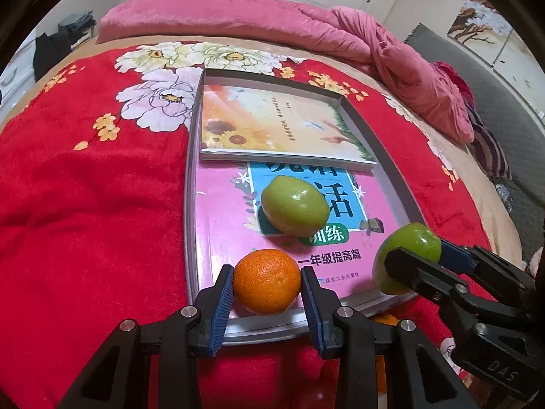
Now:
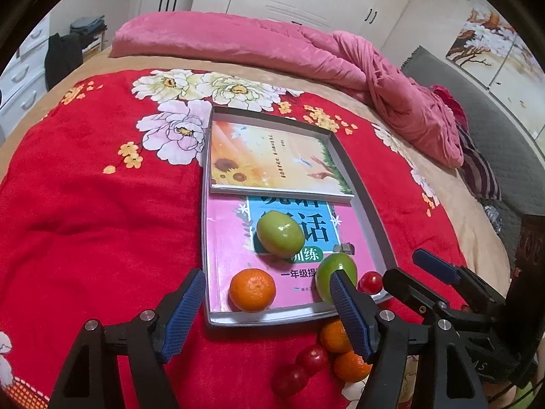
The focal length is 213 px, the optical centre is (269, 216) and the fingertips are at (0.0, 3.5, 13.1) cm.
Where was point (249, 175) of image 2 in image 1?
[250, 138]
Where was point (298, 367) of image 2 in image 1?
[324, 383]
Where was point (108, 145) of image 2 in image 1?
[85, 121]
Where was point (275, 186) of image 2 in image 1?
[282, 149]
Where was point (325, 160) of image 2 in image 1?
[338, 125]
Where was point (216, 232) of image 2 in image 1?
[209, 210]
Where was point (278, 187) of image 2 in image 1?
[287, 151]
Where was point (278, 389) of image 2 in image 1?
out of view
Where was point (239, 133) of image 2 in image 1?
[236, 96]
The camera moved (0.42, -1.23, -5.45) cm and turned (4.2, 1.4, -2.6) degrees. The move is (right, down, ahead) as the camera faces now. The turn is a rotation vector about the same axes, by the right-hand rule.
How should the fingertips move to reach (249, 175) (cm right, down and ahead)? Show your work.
Match in image 1: (250, 138)
Lens distortion: too large to triangulate
Estimated depth ≈ 25.7 cm
Right of the camera = (x − centre x) × depth / focal length = (249 − 269) × 25.7 / 213 = -2.4 cm
Down from the camera = (y − centre y) × depth / focal length = (175 − 216) × 25.7 / 213 = -4.9 cm
From the fingertips = (right, down, depth) − fingertips = (-2.4, -4.9, 25.7) − (0.0, 3.5, 13.1) = (-2.4, -8.4, 12.6) cm
Between the fingers? no
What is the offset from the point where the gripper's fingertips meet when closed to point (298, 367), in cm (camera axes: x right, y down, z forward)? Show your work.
Match in image 1: (324, 383)
Lens distortion: too large to triangulate
Estimated depth ≈ 15.3 cm
Right of the camera ≈ 2.6 cm
Down from the camera ≈ 13.4 cm
From the fingertips = (right, down, depth) − fingertips = (2.6, 13.4, 15.3) − (0.0, 3.5, 13.1) = (2.6, 9.9, 2.2) cm
Between the fingers? no
